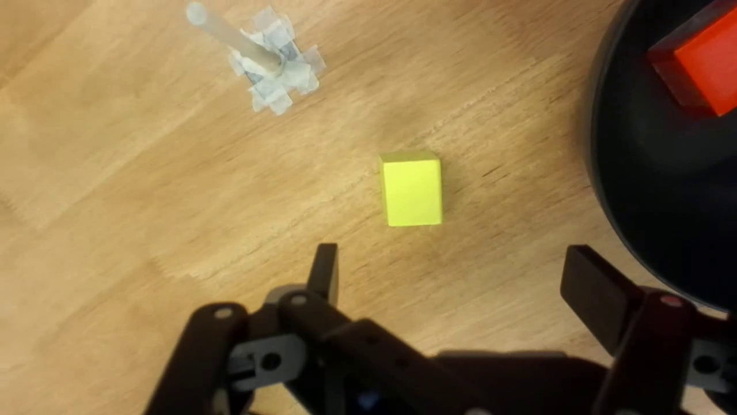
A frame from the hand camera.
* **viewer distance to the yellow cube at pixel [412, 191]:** 21 cm
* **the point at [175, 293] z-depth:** 29 cm
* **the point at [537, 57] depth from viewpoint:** 21 cm
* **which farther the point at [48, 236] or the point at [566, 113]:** The point at [48, 236]
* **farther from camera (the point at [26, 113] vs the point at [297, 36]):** The point at [26, 113]
